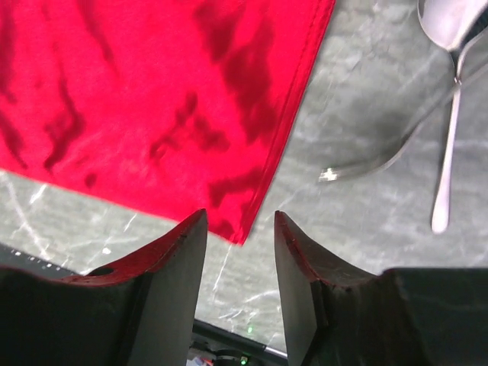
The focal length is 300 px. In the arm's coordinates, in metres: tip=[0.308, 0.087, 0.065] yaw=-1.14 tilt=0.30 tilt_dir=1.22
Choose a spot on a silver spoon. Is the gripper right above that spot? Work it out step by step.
Silver spoon: at (351, 171)
Spot straight below the gripper: (260, 158)
Offset right in the picture: about 0.056 m
Offset up in the picture: about -0.002 m
Picture right, in the arm's axes = (cos(yaw), sin(yaw)) = (cos(-1.14), sin(-1.14)) = (0.418, -0.909)
Picture up, in the arm's axes = (-sin(yaw), cos(yaw)) = (0.909, 0.418)
Move = offset right * picture right + offset up * picture up = 0.056 * (0.418, -0.909) + (-0.002) * (0.909, 0.418) = (0.022, -0.052) m
New position = tip + move = (0.308, 0.087) + (0.022, -0.052) = (0.330, 0.035) m
Length of the move = sqrt(0.022^2 + (-0.052)^2) = 0.056 m
Lined up (within 0.02 m)? 0.056 >= 0.02, so no
